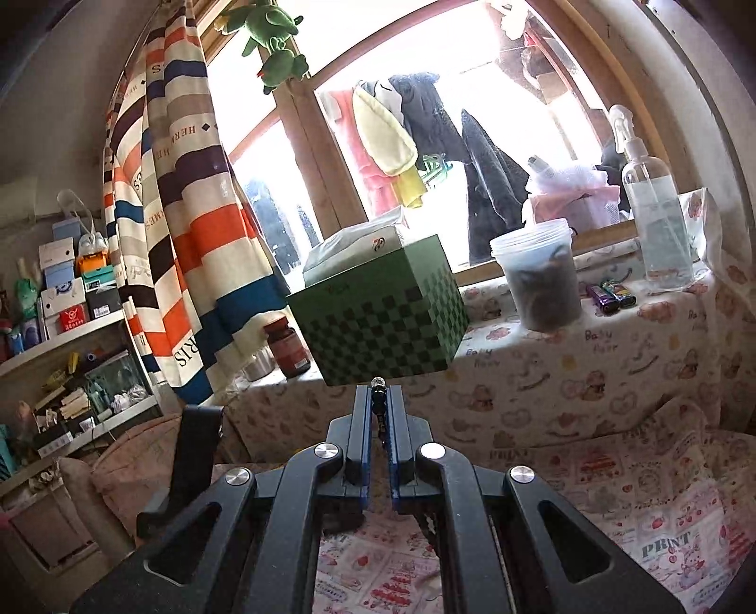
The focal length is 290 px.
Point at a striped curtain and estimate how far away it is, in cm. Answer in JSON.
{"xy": [175, 199], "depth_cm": 38.1}
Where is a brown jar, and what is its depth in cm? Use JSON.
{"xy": [286, 345], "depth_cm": 47.9}
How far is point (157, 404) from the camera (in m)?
1.094
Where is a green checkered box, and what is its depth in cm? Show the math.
Pixel: (378, 326)
Edges: (360, 263), (405, 376)
Span in the image = √((405 - 360)² + (376 - 263)²) = 122 px
Actual span ≈ 13.2 cm
Depth = focal length × actual span / span in the image = 290 × 13.2 / 122 = 31.4 cm
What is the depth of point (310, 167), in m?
0.501
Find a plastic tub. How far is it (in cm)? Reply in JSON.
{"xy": [539, 274], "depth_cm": 25.7}
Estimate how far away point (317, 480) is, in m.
0.067
